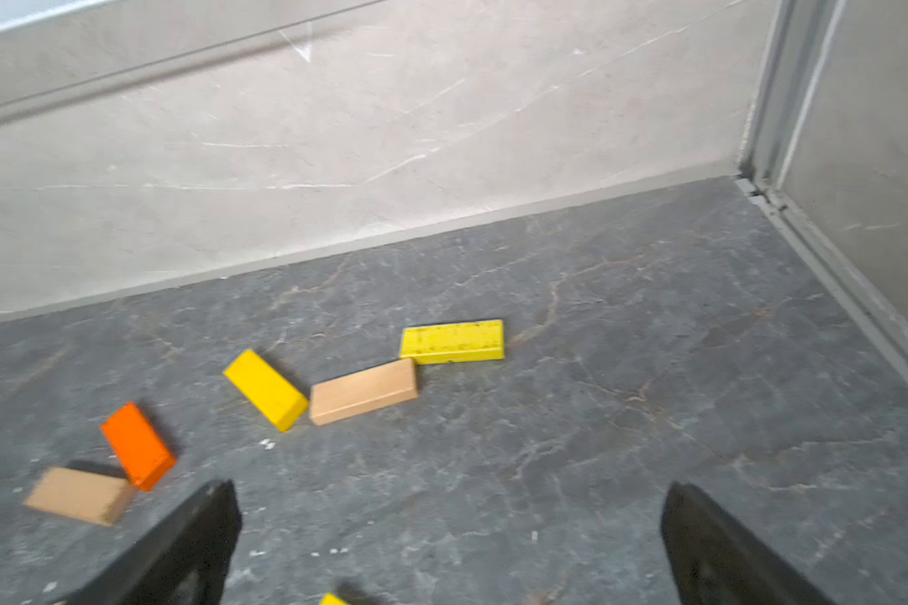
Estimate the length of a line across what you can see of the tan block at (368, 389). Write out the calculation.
Physical size ≈ 9.1 cm
Edges: (310, 407), (416, 376)
Size in the image = √((416 - 310)² + (407 - 376)²) = 110 px
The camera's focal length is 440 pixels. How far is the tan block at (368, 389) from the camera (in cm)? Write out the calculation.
Depth = focal length · physical size / size in the image = 440 · 9.1 / 110 = 36.4 cm
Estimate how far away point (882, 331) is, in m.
0.332
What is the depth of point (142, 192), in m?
0.503
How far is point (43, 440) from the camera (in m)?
0.421
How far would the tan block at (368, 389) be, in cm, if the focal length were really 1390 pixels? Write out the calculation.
Depth = focal length · physical size / size in the image = 1390 · 9.1 / 110 = 115.0 cm
